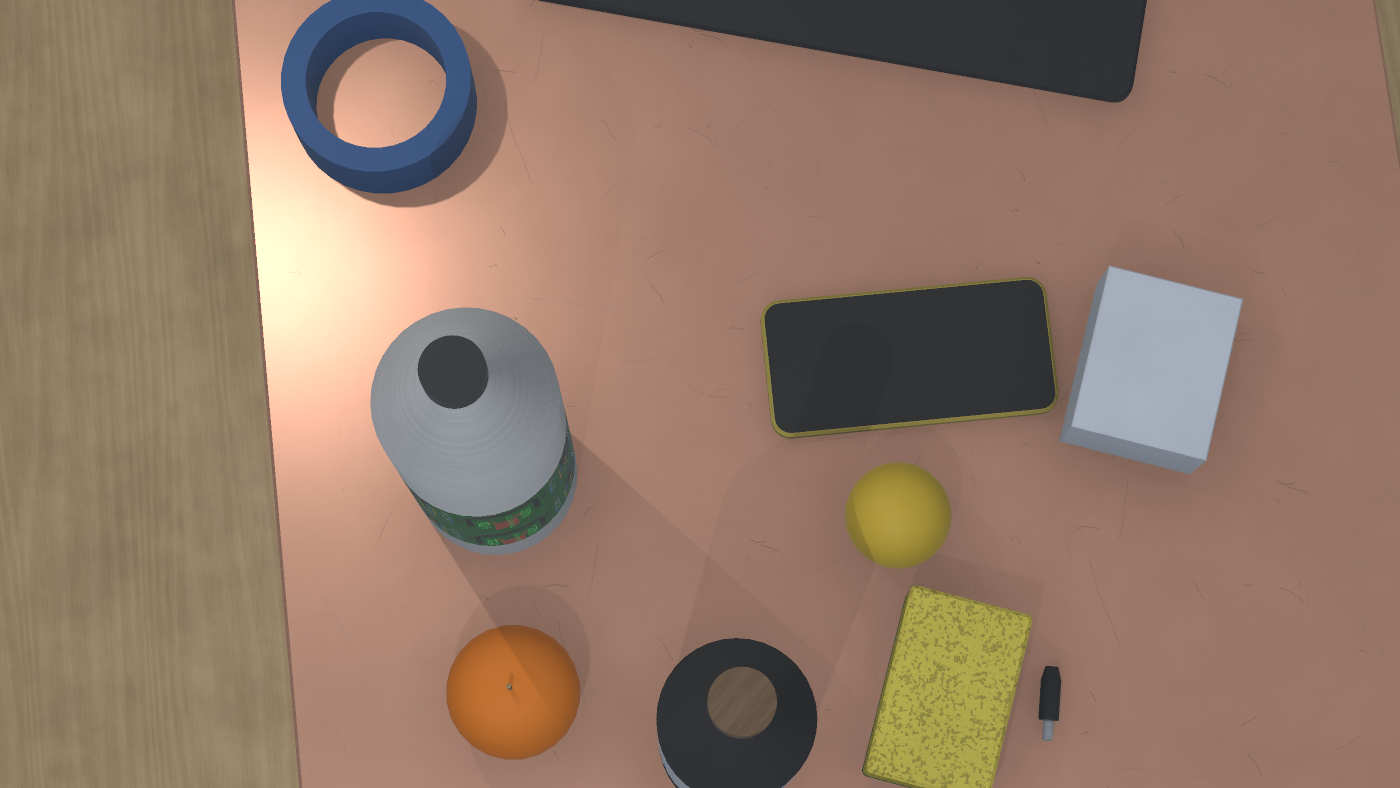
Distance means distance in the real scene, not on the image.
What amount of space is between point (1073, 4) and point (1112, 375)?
0.221 metres

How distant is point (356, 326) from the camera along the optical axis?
1568 millimetres

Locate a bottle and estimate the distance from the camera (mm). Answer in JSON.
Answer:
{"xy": [735, 717], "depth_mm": 1232}

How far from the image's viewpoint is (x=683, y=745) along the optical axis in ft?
4.339

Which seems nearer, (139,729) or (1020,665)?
(1020,665)

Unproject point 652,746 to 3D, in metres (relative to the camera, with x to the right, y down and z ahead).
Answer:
(-0.025, 0.189, 1.529)

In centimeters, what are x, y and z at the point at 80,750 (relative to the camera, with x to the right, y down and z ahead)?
(-46.9, 27.0, 216.2)

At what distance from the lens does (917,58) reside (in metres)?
1.585

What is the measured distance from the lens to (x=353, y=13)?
1549 mm

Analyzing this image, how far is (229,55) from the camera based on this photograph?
2.259 meters

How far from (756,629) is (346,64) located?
15.31 inches

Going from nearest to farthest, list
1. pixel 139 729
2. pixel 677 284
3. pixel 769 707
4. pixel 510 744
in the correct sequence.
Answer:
pixel 769 707 → pixel 510 744 → pixel 677 284 → pixel 139 729

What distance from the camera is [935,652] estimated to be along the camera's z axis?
1500 mm

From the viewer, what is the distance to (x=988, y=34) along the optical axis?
158.7 cm

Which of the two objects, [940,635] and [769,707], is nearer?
[769,707]

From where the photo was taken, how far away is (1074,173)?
158.6 centimetres

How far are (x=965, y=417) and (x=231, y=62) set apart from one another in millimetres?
915

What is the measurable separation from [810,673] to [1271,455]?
0.279 metres
